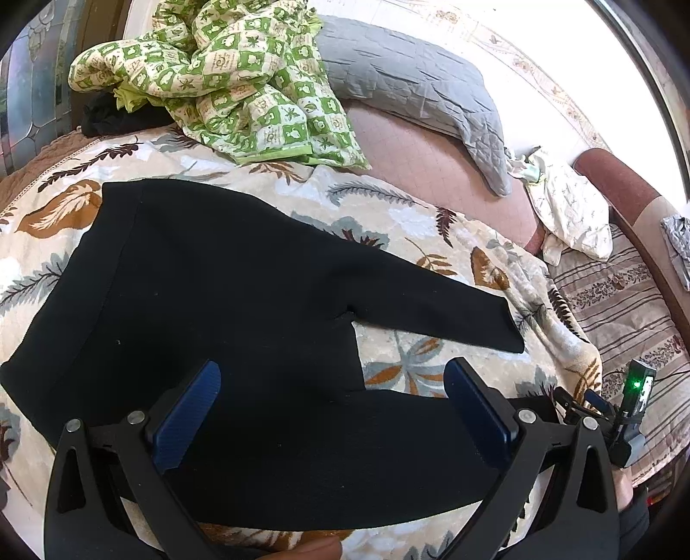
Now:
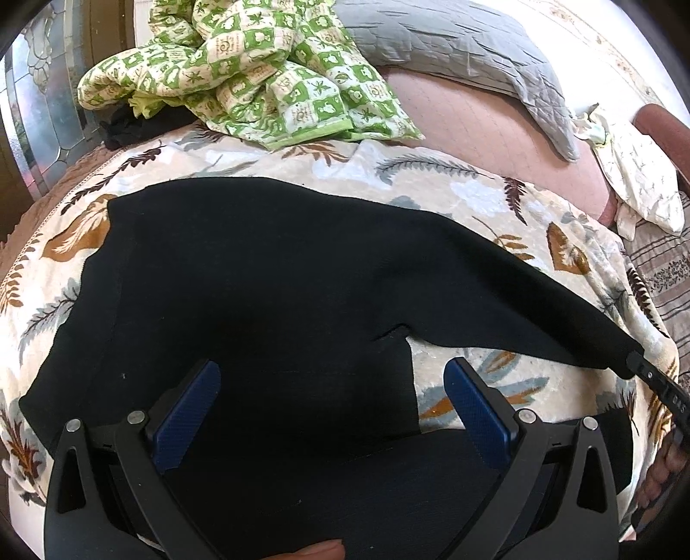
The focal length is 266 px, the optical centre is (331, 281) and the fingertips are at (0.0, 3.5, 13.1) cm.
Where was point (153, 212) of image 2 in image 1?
[152, 202]
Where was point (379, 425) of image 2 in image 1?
[335, 384]
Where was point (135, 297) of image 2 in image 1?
[130, 276]
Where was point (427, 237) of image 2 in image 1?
[368, 251]
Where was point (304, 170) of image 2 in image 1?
[268, 186]
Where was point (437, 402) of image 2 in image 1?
[377, 373]
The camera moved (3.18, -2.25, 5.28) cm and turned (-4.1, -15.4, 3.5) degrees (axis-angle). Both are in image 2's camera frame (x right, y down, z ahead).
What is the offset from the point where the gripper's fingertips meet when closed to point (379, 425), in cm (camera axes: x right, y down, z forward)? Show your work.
Match in image 1: (335, 384)
Lens distortion: too large to triangulate
Depth ~ 14.2 cm
Right of the camera ~ 2.9 cm
Down from the camera ~ 8.7 cm
Offset = (right, down, depth) - fingertips = (2.9, 8.7, 14.2) - (0.0, 3.5, 13.1) = (2.9, 5.2, 1.1) cm
If I closed now, would that point be between the fingertips? no
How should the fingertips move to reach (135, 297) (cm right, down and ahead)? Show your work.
Match in image 1: (130, 276)
Lens distortion: noticeable, but triangulation still works here
Corrected for the turn = (130, 276) rotated by (4.1, 15.4, -3.5) degrees = (224, 267)
Parallax in x = 224 - 135 = 89 px
Pixels from centre = 224 - 331 = -107 px
Depth = (focal length * move right - pixels from centre * move ahead) / parallax = (266 * 3.18 - (-107) * 5.28) / 89 = (845.88 - (-564.96)) / 89 = 1410.84 / 89 = 15.9 cm
Right of the camera ~ -14.6 cm
Down from the camera ~ 1.2 cm
Offset = (right, down, depth) - fingertips = (-14.6, 1.2, 15.9) - (0.0, 3.5, 13.1) = (-14.6, -2.3, 2.8) cm
If I closed now, would that point be between the fingertips? no
